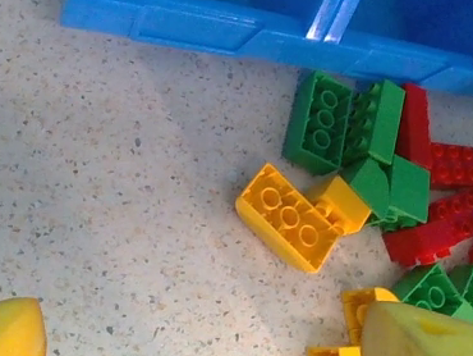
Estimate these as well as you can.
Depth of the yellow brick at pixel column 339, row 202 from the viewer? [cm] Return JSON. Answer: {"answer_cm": 30.0}
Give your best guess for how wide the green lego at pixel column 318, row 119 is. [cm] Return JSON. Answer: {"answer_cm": 3.8}
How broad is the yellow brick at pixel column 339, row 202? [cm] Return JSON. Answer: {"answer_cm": 2.4}
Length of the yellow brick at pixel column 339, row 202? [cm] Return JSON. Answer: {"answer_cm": 3.6}
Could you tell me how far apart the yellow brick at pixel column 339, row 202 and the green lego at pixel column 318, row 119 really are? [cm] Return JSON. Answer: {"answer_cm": 5.9}
